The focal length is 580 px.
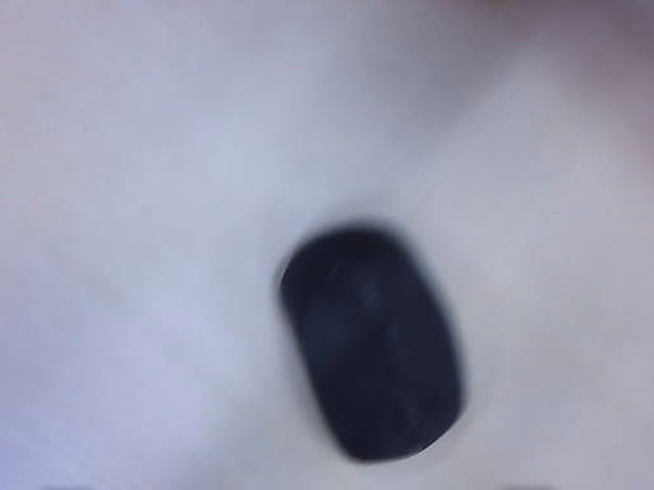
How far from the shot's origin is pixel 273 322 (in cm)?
23.8

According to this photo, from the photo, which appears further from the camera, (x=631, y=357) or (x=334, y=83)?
(x=631, y=357)

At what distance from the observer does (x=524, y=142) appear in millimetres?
260

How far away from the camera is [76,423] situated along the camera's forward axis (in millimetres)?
224

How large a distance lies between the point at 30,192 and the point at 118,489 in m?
0.118

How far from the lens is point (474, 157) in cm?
25.5

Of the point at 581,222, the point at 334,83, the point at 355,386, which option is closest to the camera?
the point at 355,386

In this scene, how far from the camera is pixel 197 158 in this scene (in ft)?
0.755

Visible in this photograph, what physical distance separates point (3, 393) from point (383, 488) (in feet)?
0.513

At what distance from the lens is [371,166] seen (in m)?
0.245

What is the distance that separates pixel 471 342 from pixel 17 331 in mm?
183

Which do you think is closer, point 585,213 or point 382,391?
point 382,391

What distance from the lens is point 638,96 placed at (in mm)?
271

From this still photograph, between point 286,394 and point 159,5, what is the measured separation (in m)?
0.160

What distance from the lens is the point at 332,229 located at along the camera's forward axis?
242 millimetres

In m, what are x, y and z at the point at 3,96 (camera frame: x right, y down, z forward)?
(-0.116, -0.053, 0.216)

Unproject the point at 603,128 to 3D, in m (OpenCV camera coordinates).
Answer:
(0.129, -0.054, 0.268)

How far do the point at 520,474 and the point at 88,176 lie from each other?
22.6cm

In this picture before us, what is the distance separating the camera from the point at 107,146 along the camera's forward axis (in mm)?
223

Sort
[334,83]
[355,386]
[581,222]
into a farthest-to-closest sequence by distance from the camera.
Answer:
[581,222] > [334,83] > [355,386]

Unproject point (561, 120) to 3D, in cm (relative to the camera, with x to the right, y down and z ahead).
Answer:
(10.7, -5.7, 26.3)

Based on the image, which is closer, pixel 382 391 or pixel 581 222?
pixel 382 391

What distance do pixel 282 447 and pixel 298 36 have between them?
168 mm
